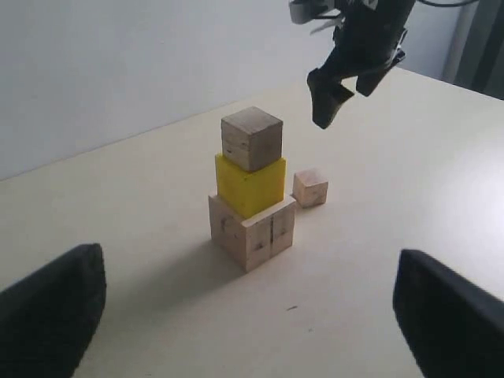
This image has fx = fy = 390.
For a 0.033 m opening, is the small wood cube at (250, 131) narrow enough?
A: Yes
B: No
B: No

Estimate the camera's range to the yellow cube at (249, 192).
A: 0.92 m
B: 0.43 m
C: 0.10 m
D: 0.20 m
B: 0.43 m

